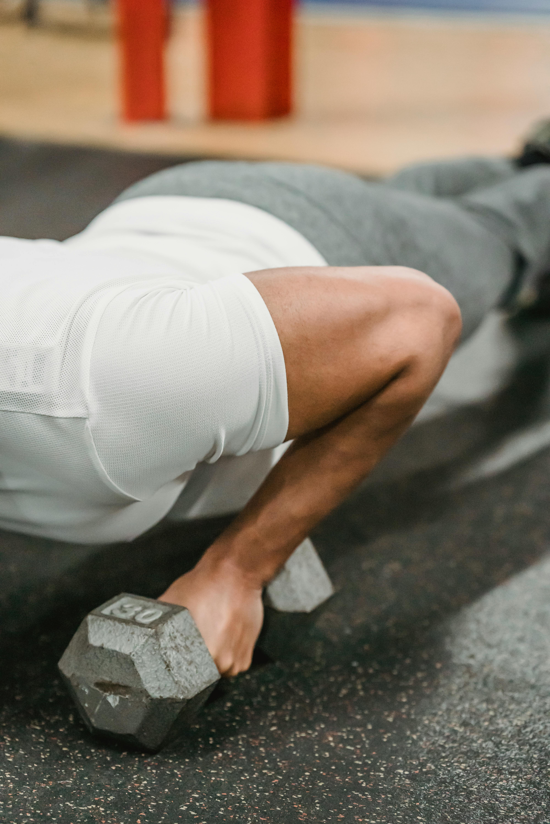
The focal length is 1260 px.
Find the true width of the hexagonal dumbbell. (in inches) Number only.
5.2
